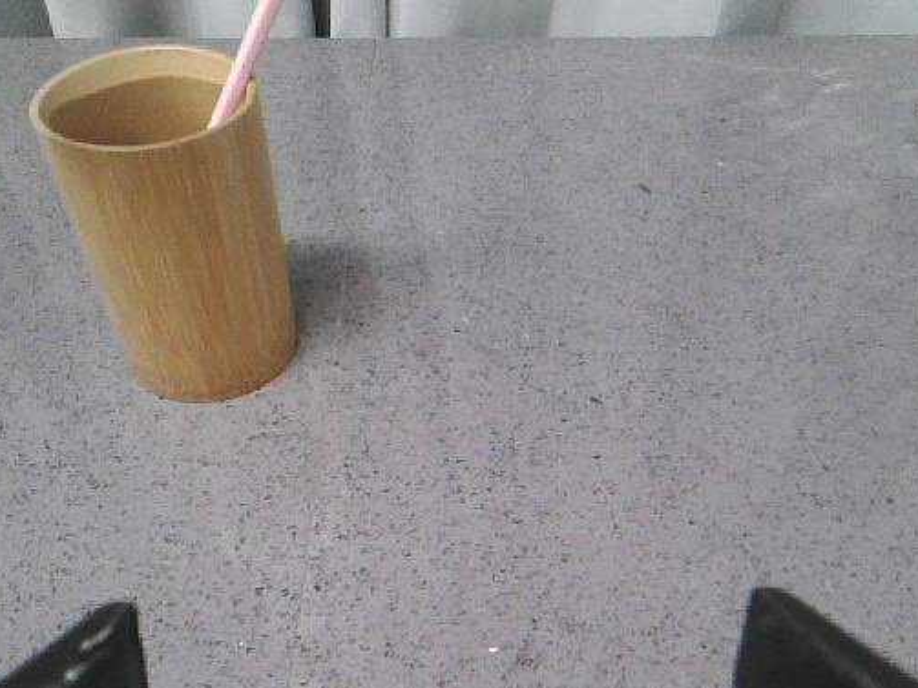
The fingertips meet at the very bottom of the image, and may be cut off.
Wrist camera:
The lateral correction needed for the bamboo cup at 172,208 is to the left.
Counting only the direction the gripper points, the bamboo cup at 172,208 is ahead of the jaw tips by 0.237 meters.
